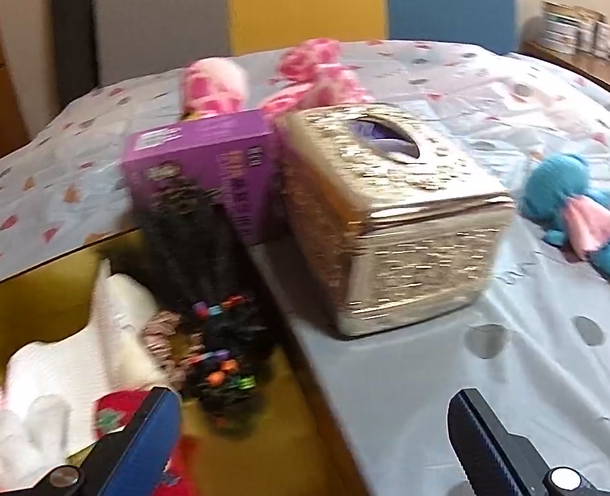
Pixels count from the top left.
The camera depth at the point at 515,152 is 47.8 cm.
The camera sees the point at 15,101 at a depth of 116.5 cm.
Along the camera's viewing axis, the point at 368,147 is 26.1 cm out.
The point at 320,323 has a depth from the camera of 28.2 cm.
The point at 409,394 is at a depth of 23.3 cm.
As for the point at 329,315 and the point at 17,166, the farther away is the point at 17,166.
